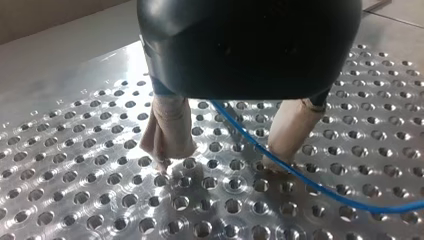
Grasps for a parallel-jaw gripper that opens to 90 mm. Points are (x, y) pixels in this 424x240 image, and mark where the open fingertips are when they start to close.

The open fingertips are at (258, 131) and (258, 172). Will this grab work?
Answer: No

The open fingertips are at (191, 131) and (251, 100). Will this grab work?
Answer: Yes

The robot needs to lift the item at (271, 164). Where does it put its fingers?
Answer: [[232, 158], [283, 142]]

